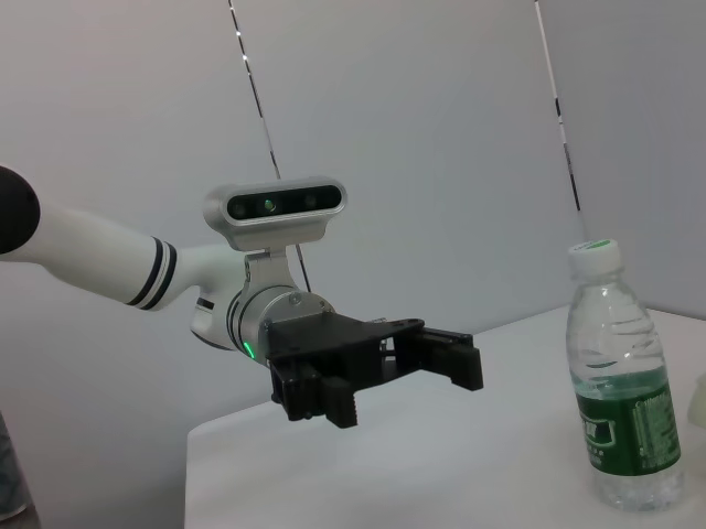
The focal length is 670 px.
Input: how far away is the point at 55,39 from the camera in this shot
Answer in millimetres. Reply in plain English.
Output: The point at 55,39 has a depth from the camera of 800 mm.
Input: At what distance from the camera does the point at 368,438 appear? Answer in millimetres. Reply in plain English.
Output: In this image, the depth of the point at 368,438 is roughly 685 mm.
Input: is the point at 399,440 nearer to camera compared to the point at 523,146
Output: yes
Input: What depth does the camera see the point at 23,324 at? Answer in millimetres. Reply in plain English.
Output: The point at 23,324 lies at roughly 817 mm from the camera.
Input: How far is it from the point at 23,324 over to the point at 418,82? Answer in millimetres. Reply in plain English.
Output: Taking depth into account, the point at 23,324 and the point at 418,82 are 586 mm apart.
Input: What's the as-the-crow-flies distance from the point at 55,39 to the point at 523,146? Answer in millimetres. Reply in plain English.
Output: The point at 55,39 and the point at 523,146 are 613 mm apart.
Input: What distance separates the point at 418,82 from the camera? Answer in millimetres. Reply in plain English.
Output: The point at 418,82 appears at a camera distance of 897 mm.
